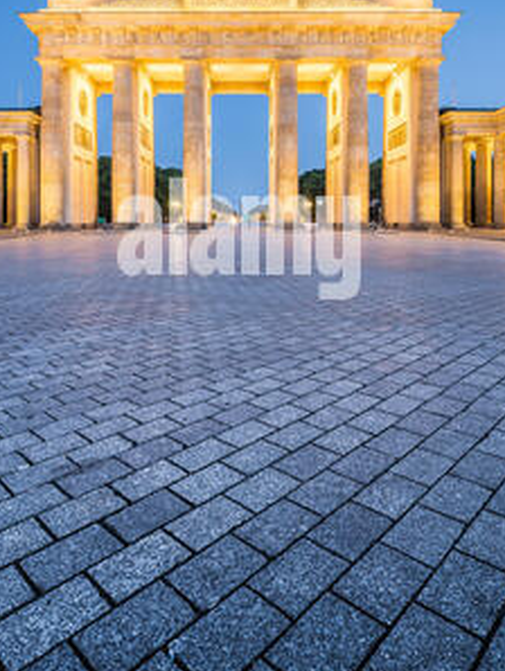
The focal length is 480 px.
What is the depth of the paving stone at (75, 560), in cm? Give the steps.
Edge pixels: (29, 579), (109, 534)
Real size ~ 35.2 cm
Apparent size = sqrt((109 - 29)**2 + (579 - 534)**2) = 92 px
Depth = focal length * real size / apparent size = 480 * 35.2 / 92 = 183.7 cm
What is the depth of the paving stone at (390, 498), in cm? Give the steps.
Edge pixels: (357, 499), (424, 488)
Real size ~ 31.7 cm
Apparent size = sqrt((424 - 357)**2 + (499 - 488)**2) = 68 px
Depth = focal length * real size / apparent size = 480 * 31.7 / 68 = 223.8 cm
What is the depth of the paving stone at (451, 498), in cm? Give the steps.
Edge pixels: (431, 489), (481, 507)
Real size ~ 24.6 cm
Apparent size = sqrt((481 - 431)**2 + (507 - 489)**2) = 53 px
Depth = focal length * real size / apparent size = 480 * 24.6 / 53 = 222.8 cm
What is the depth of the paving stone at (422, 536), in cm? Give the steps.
Edge pixels: (399, 521), (449, 549)
Real size ~ 23.5 cm
Apparent size = sqrt((449 - 399)**2 + (549 - 521)**2) = 57 px
Depth = focal length * real size / apparent size = 480 * 23.5 / 57 = 197.9 cm
